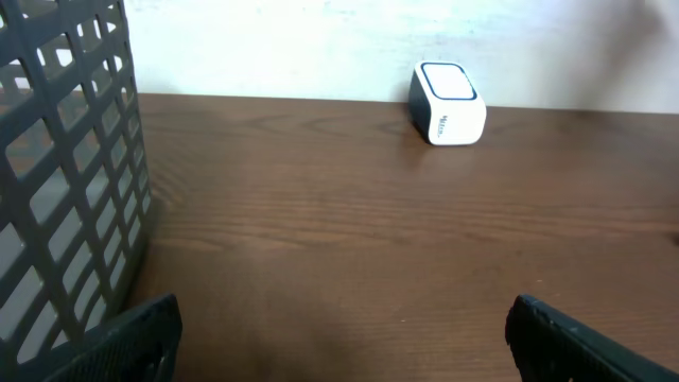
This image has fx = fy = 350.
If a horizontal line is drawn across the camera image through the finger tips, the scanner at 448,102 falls above it.
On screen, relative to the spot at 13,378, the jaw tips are higher.
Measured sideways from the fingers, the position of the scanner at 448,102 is 14.1 cm right.
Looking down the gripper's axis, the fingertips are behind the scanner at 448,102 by 39.4 cm.
